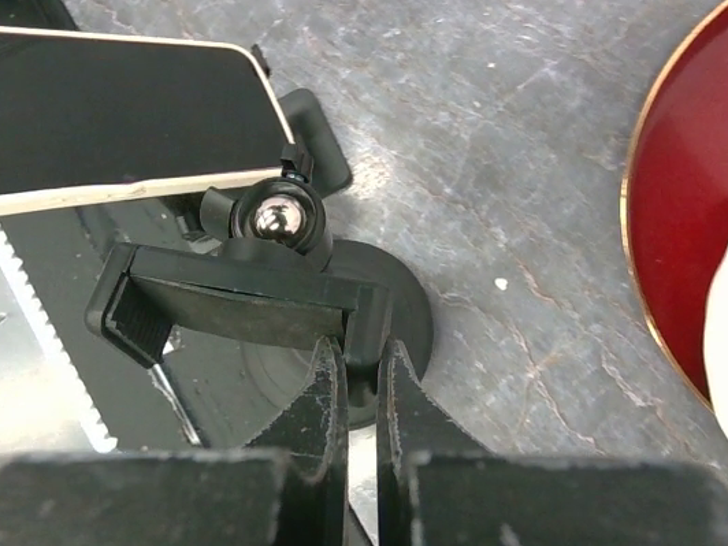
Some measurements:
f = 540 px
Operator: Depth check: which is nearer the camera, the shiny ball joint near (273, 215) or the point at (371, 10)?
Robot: The shiny ball joint near (273, 215).
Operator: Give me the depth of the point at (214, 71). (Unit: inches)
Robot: 10.2 inches.
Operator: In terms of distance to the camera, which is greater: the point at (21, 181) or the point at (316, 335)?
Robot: The point at (21, 181).
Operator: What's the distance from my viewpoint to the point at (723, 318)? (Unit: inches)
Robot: 9.9 inches.
